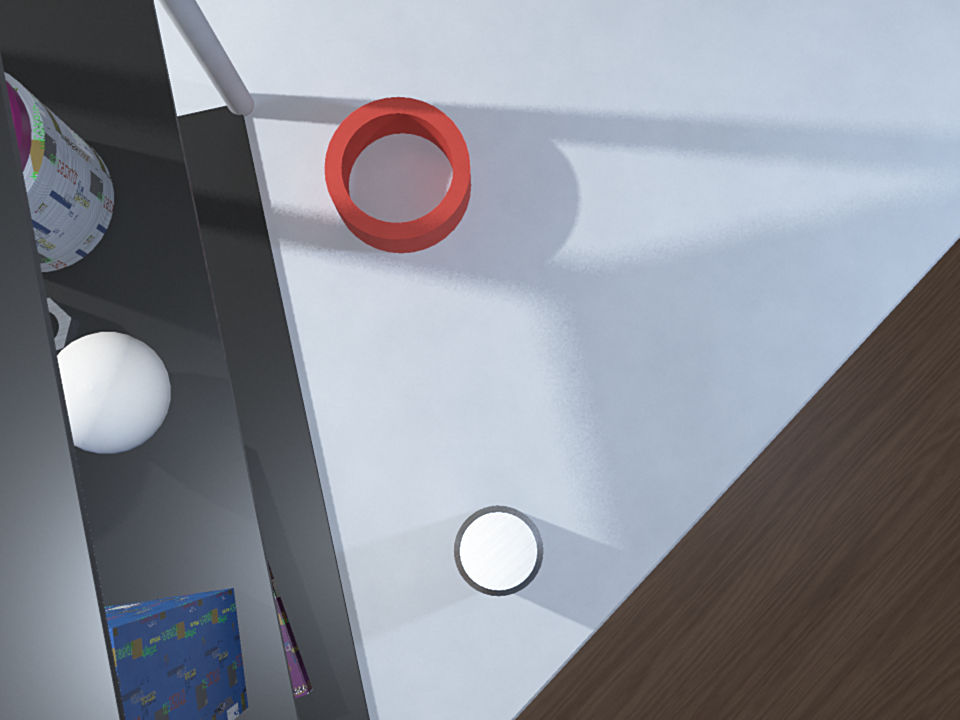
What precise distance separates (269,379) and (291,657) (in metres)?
0.190

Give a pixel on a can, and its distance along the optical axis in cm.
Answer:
(498,550), 74.5 cm

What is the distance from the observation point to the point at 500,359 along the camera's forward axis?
892mm

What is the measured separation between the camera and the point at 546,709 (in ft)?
4.803

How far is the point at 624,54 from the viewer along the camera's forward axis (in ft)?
3.007

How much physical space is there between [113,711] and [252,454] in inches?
21.25

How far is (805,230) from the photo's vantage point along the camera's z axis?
90.1cm

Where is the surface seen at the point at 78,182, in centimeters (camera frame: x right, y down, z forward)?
(-18.1, -8.0, 57.2)

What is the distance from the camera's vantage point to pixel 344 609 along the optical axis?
2.848 feet

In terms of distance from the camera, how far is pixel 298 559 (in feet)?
2.861

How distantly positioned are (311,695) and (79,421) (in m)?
0.363

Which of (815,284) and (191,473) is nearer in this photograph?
(191,473)

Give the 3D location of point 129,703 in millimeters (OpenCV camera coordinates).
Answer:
(-115, 113, 418)

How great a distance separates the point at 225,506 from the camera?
0.614 m

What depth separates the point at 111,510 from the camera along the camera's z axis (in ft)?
2.013

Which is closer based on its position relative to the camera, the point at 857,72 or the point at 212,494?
the point at 212,494

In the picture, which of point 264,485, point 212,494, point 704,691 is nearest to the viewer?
point 212,494

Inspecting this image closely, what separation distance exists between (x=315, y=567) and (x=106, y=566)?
0.894ft
